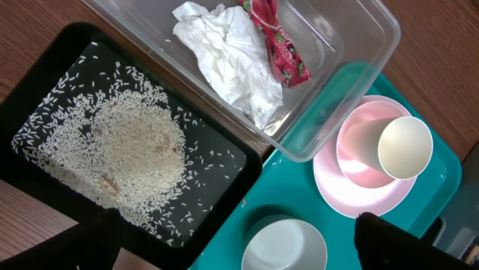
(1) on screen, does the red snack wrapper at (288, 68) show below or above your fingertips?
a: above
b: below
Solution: a
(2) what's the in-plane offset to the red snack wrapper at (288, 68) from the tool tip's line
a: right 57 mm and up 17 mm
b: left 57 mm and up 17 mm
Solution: a
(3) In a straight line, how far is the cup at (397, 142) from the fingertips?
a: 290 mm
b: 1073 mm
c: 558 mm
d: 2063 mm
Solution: a
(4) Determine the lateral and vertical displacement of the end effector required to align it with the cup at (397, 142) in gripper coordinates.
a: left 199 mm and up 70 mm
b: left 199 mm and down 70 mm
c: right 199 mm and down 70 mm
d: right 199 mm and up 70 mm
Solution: c
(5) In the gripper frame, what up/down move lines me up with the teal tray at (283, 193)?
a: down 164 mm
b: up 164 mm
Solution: a
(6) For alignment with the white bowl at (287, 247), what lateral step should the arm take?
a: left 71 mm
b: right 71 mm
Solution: b
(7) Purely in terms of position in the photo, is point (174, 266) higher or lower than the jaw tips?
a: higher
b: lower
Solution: b
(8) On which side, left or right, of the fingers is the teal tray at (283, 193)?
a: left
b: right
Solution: b
